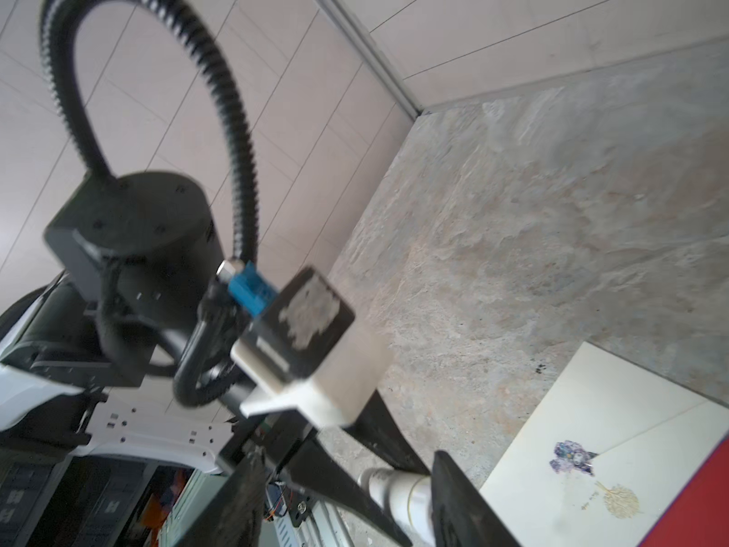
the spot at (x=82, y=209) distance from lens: 0.134 metres
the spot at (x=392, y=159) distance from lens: 0.866 metres
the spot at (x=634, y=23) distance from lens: 0.448 metres
